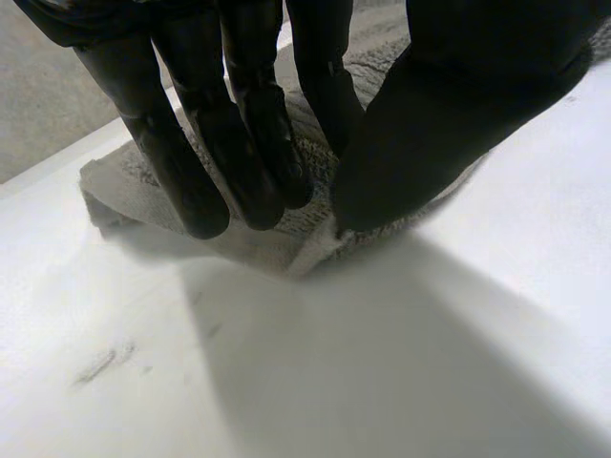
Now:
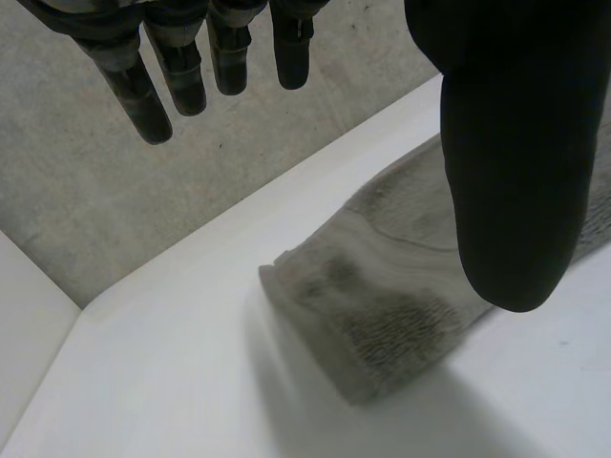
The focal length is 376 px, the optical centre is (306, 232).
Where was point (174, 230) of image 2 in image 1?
[64, 131]
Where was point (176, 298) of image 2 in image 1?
[56, 189]
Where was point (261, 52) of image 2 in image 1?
out of view
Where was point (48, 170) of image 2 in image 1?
out of view
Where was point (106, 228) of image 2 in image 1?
out of view
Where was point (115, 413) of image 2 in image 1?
out of view
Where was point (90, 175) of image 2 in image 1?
out of view
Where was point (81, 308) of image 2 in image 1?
out of view
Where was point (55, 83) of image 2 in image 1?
out of view
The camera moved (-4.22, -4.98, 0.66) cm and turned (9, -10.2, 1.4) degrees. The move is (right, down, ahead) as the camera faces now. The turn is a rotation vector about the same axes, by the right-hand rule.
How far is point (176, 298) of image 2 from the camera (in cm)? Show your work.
Same point in image 1: (56, 189)
Lens distortion: small
Without the rotation = (56, 189) rotated by (-9, 10.2, -1.4) degrees = (144, 254)
Parallax in y = 254 - 298 = -44 px
Pixels from centre = 254 - 232 = 22 px
Depth = (focal length · move down - pixels from centre · move ahead) / parallax = (376 · (-4.98) - 22 · 0.66) / (-44) = (-1872.48 - 14.52) / (-44) = -1887 / (-44) = 42.9 cm
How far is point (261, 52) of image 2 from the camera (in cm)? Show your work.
Same point in image 1: out of view, so can't triangulate
Depth by eye ≈ 61.8 cm
